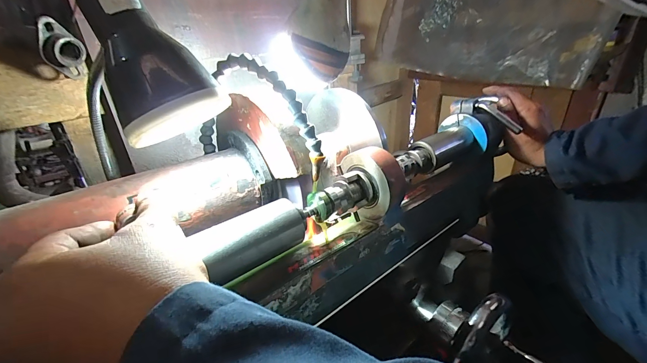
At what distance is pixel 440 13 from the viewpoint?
3.129 ft

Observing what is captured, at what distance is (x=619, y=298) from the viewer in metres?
0.40

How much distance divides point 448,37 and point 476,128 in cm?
64.6

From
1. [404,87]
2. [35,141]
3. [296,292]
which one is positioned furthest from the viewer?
[404,87]

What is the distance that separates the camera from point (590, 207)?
457 millimetres

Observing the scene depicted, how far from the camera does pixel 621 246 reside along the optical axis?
40.6 cm

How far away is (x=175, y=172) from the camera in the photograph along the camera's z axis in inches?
11.85

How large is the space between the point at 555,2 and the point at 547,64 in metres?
0.15

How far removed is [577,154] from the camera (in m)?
0.42

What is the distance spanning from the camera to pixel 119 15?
8.13 inches

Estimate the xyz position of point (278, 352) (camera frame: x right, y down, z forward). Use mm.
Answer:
(-17, 66, 113)

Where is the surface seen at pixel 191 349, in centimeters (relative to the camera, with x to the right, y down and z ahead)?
(-4.9, 6.3, 11.0)

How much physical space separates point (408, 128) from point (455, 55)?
16.97 inches

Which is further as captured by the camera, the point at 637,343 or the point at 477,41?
the point at 477,41

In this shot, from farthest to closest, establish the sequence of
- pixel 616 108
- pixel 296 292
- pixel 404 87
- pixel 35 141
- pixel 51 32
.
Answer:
pixel 404 87 → pixel 616 108 → pixel 35 141 → pixel 51 32 → pixel 296 292

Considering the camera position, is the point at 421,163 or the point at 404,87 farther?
the point at 404,87

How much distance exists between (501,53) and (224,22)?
2.574 ft

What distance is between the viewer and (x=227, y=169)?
32.4 cm

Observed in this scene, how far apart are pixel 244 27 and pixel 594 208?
0.67 m

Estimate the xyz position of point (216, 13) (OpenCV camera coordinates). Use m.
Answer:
(-0.189, -0.299, 0.522)

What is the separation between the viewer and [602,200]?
44.8cm

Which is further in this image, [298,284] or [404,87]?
[404,87]

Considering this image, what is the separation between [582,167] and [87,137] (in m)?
0.77
